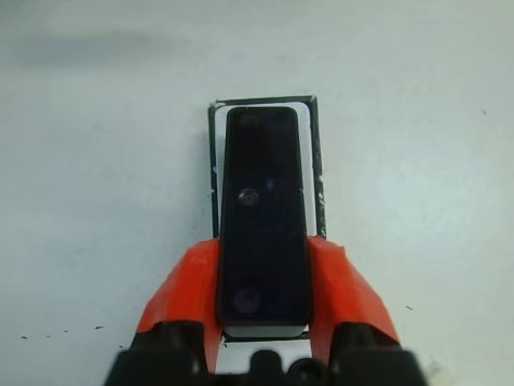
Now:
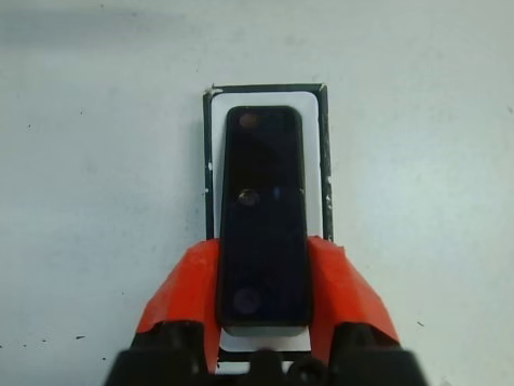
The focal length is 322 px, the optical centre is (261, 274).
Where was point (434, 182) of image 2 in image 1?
[418, 179]
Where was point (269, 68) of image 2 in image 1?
[265, 82]
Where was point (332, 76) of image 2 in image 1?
[322, 85]
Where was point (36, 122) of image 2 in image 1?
[56, 136]
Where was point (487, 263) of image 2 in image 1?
[470, 252]
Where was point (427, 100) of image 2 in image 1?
[408, 106]
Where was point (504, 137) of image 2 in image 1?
[481, 137]
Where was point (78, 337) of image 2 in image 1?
[97, 328]
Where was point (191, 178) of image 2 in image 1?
[197, 182]
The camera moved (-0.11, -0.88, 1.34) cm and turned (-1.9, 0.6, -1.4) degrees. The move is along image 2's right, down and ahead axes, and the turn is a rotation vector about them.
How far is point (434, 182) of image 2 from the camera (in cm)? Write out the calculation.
Same point in image 1: (418, 179)
Lens distortion: small
With the camera's turn undone = (418, 179) rotated by (1.9, -0.6, 1.4) degrees = (418, 172)
Disparity in x = 418 - 434 = -16 px
Pixels from centre = 418 - 261 = 157 px
Depth = (focal length × move right - pixels from centre × move ahead) / disparity = (322 × (-0.11) - 157 × 1.34) / (-16) = (-35.42 - 210.38) / (-16) = -245.8 / (-16) = 15.4 cm
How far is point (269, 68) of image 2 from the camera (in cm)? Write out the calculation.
Same point in image 1: (265, 82)
Lens distortion: small
With the camera's turn undone = (265, 82) rotated by (1.9, -0.6, 1.4) degrees = (267, 67)
Disparity in x = 267 - 269 = -2 px, too small to triangulate
Depth by eye ≈ 14.8 cm
